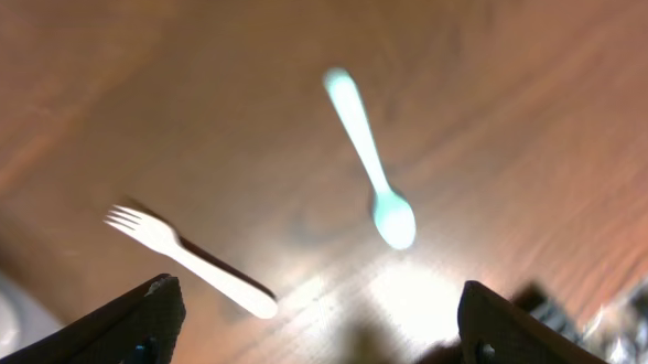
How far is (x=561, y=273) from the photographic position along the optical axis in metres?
0.333

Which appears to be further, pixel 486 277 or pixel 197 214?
pixel 486 277

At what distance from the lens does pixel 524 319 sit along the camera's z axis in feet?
0.237

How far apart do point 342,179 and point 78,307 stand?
26.6 centimetres

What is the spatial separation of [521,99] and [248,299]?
0.293 metres

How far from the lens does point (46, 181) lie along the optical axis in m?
0.296

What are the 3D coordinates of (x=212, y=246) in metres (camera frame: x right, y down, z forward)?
(-0.099, 0.057, 0.314)

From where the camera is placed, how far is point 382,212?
31.3 cm

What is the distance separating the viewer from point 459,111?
0.300 metres

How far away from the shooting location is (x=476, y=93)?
29.8 cm

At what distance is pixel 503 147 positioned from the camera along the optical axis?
0.308 metres

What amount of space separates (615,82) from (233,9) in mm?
321

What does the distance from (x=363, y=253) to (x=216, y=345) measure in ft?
0.534

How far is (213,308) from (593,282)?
0.352 meters

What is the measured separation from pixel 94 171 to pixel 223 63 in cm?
14.3

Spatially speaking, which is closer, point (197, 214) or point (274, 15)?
point (274, 15)

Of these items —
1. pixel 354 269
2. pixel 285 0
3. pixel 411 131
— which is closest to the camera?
pixel 285 0

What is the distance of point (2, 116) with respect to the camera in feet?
0.933

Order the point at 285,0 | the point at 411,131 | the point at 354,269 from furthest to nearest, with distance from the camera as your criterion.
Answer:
the point at 354,269 → the point at 411,131 → the point at 285,0

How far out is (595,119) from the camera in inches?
12.06

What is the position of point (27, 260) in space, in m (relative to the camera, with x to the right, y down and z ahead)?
(-0.264, 0.070, 0.309)

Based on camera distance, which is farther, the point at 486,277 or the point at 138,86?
the point at 486,277

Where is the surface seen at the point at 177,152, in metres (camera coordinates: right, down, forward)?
(-0.123, -0.025, 0.297)
